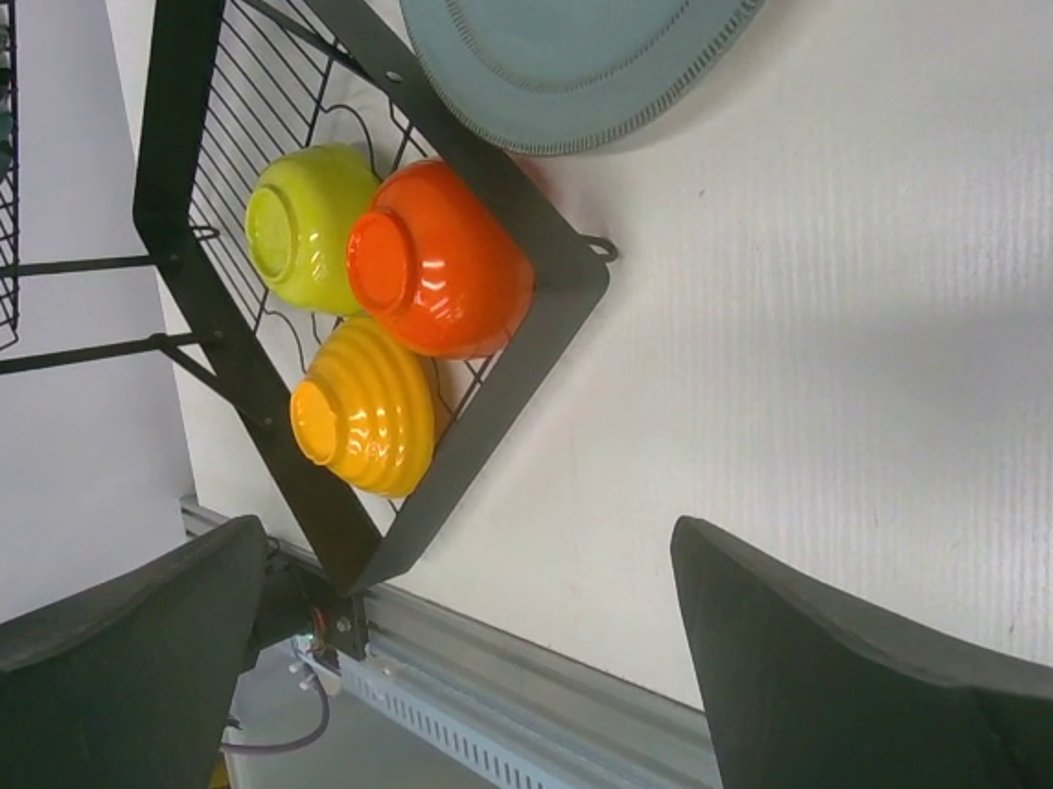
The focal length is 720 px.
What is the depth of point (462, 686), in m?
0.540
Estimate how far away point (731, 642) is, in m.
0.115
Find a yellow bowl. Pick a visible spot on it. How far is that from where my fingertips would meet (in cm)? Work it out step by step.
Where the fingertips would meet: at (463, 530), depth ≈ 14.9 cm
Yellow bowl: at (306, 205), depth ≈ 42.5 cm
Forward = object depth - fingertip depth = 42.5 - 14.9 = 27.6 cm
Right of the fingertips ≈ -9.5 cm
Down from the fingertips ≈ -16.0 cm
Distance = √(forward² + right² + down²) = √(27.6² + (-9.5)² + (-16.0)²) = 33.3 cm
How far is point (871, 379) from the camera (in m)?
0.279
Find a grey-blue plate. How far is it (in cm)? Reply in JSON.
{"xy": [543, 72], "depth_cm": 32.2}
